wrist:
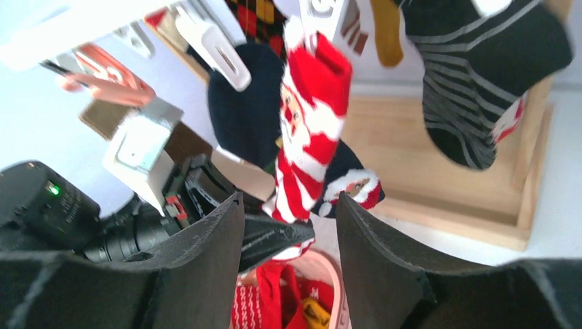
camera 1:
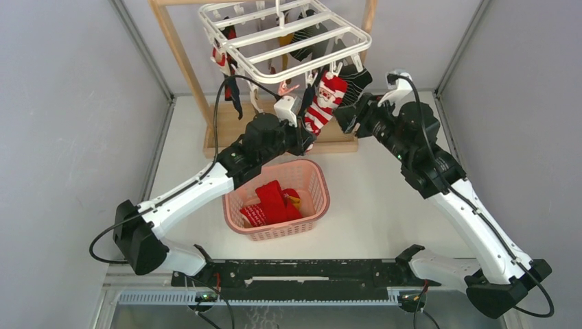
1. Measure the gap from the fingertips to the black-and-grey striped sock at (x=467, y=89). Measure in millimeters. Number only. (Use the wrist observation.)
142
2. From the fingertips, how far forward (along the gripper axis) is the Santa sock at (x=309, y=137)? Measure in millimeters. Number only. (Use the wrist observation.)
42
